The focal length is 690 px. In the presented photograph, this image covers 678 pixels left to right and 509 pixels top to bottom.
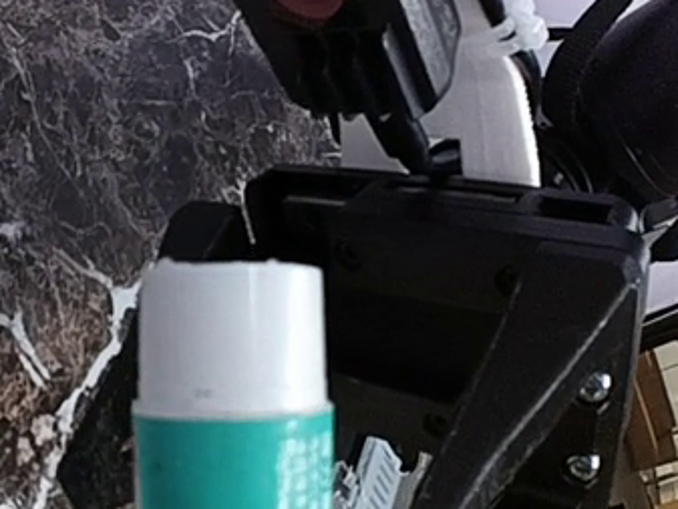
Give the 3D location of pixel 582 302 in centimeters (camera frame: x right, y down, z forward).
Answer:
(4.3, 0.8, 11.7)

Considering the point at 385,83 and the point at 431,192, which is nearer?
the point at 385,83

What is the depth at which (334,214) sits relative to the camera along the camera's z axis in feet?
0.51

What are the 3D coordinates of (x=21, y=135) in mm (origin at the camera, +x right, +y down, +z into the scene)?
(-145, -56, 291)

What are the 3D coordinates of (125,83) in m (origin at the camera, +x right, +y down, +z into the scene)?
(-0.123, -0.101, 0.382)

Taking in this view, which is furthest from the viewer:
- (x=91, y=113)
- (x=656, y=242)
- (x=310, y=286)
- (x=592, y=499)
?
(x=91, y=113)

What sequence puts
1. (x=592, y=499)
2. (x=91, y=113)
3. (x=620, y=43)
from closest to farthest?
(x=592, y=499)
(x=620, y=43)
(x=91, y=113)

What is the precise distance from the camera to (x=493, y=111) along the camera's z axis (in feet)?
0.50

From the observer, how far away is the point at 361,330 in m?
0.17

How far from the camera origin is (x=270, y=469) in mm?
68

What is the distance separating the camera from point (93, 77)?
35.7cm

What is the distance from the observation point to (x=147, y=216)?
0.35m

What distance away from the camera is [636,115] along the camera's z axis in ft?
0.60

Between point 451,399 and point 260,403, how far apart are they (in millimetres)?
99

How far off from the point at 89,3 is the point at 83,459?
0.33 m

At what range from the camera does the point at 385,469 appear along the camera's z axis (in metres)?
0.48

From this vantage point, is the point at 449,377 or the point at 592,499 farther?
the point at 449,377

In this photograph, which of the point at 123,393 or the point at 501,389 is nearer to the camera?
the point at 501,389

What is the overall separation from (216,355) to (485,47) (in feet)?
0.33

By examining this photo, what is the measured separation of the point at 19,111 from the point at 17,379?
13.1cm

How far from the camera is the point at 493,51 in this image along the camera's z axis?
0.14 m

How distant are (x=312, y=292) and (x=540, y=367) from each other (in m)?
0.05

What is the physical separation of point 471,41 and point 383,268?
0.05m
